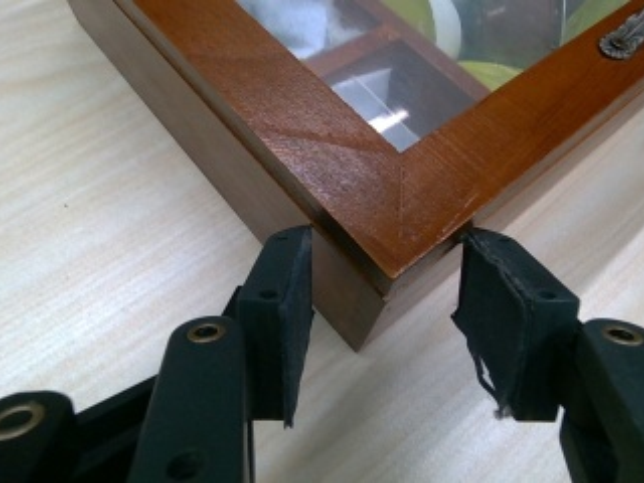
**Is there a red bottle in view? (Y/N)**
N

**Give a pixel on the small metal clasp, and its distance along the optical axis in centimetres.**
(642, 23), 11 centimeters

